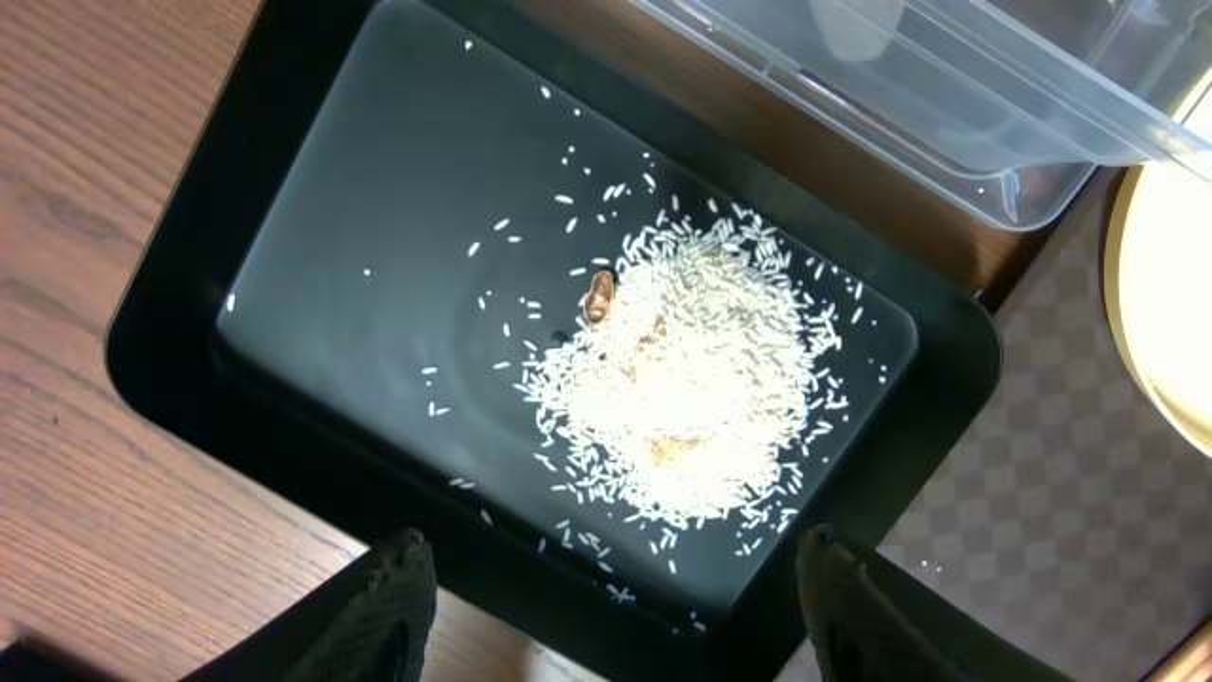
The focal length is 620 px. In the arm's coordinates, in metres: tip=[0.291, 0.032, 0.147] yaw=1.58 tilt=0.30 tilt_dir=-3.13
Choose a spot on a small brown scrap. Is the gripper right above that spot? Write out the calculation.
Small brown scrap: at (597, 300)
Going straight down, the gripper lands at: (608, 369)
Error right in the image: about -0.005 m
Error up in the image: about 0.028 m
Image right, in the arm's axes = (cos(yaw), sin(yaw)) = (cos(1.58), sin(1.58)) = (-0.009, 1.000)
Image up, in the arm's axes = (-sin(yaw), cos(yaw)) = (-1.000, -0.009)
Move = error right * image right + error up * image up = -0.005 * (-0.009, 1.000) + 0.028 * (-1.000, -0.009) = (-0.028, -0.005) m
Goal = tip + move = (0.291, 0.032) + (-0.028, -0.005) = (0.263, 0.027) m
Length of the move = sqrt((-0.028)^2 + (-0.005)^2) = 0.028 m
Lined up (within 0.02 m)? 0.028 >= 0.02, so no
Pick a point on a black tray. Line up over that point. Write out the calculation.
Black tray: at (171, 324)
Going straight down, the gripper lands at: (608, 369)
Error right in the image: about -0.167 m
Error up in the image: about 0.018 m
Image right, in the arm's axes = (cos(yaw), sin(yaw)) = (cos(1.58), sin(1.58)) = (-0.009, 1.000)
Image up, in the arm's axes = (-sin(yaw), cos(yaw)) = (-1.000, -0.009)
Move = error right * image right + error up * image up = -0.167 * (-0.009, 1.000) + 0.018 * (-1.000, -0.009) = (-0.016, -0.167) m
Goal = tip + move = (0.291, 0.032) + (-0.016, -0.167) = (0.275, -0.135) m
Length of the move = sqrt((-0.016)^2 + (-0.167)^2) = 0.168 m
Lined up before the move (within 0.02 m)? 0.168 >= 0.02, so no
